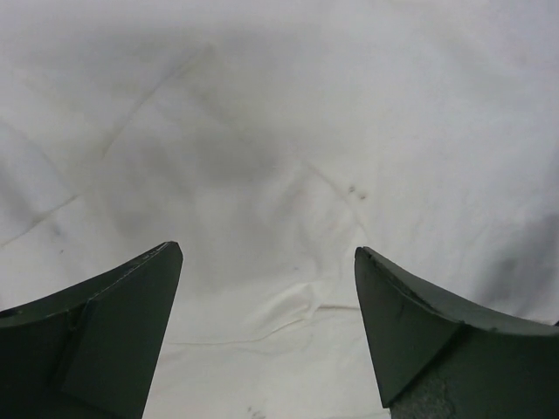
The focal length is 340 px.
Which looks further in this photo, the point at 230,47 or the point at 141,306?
the point at 230,47

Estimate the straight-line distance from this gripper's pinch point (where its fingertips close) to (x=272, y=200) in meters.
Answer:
0.073

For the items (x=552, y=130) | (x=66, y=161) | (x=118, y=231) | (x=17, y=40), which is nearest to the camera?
(x=17, y=40)

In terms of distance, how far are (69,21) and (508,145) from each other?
32.0 centimetres

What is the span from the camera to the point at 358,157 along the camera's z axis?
231mm

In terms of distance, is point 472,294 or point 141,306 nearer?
point 141,306

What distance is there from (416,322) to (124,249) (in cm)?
16.3

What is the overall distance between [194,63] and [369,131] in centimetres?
11.9

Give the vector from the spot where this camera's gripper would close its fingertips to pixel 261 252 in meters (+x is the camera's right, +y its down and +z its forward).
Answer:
(-0.006, 0.009, 0.080)

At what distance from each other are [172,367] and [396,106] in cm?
23.4

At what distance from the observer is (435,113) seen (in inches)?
9.59

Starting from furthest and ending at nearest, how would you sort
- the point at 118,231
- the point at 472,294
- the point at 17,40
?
the point at 472,294 > the point at 118,231 > the point at 17,40

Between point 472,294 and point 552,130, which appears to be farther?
point 472,294

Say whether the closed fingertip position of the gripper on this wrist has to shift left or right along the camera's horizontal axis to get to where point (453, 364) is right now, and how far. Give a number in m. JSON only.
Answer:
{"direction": "right", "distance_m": 0.039}

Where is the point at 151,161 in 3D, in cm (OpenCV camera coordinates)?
(-6.7, -2.7, 18.1)

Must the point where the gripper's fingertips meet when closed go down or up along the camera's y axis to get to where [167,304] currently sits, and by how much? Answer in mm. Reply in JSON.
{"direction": "down", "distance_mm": 19}

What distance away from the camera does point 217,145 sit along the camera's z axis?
191mm

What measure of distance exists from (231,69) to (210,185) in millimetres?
64

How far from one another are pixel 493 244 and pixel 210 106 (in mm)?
305

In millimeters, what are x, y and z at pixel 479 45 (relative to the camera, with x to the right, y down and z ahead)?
(140, -117, 236)

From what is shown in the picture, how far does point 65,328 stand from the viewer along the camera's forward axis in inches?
2.81

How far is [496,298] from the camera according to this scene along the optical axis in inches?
14.80

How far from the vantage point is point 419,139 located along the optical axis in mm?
247

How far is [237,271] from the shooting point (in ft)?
0.746

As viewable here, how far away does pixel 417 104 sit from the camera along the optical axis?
0.769 feet

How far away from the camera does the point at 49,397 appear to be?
0.226 ft

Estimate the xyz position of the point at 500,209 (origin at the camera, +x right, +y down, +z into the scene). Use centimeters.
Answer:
(20.8, -0.3, 31.7)
